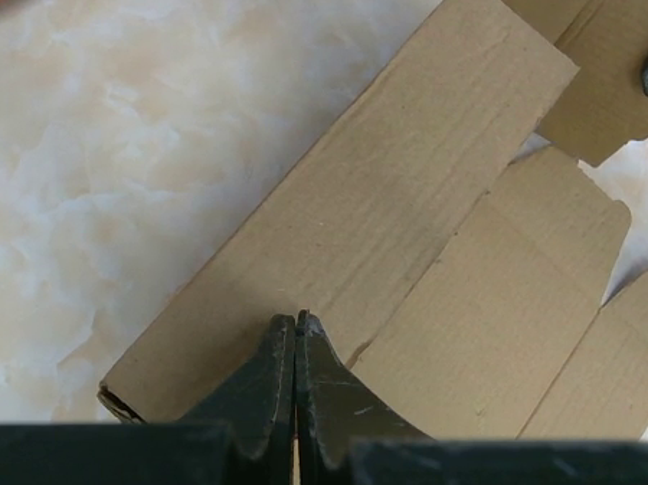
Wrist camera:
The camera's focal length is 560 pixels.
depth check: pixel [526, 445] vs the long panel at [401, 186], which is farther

long panel at [401, 186]

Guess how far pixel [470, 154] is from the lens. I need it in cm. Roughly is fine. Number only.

18

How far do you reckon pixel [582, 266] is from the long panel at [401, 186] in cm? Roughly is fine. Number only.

16

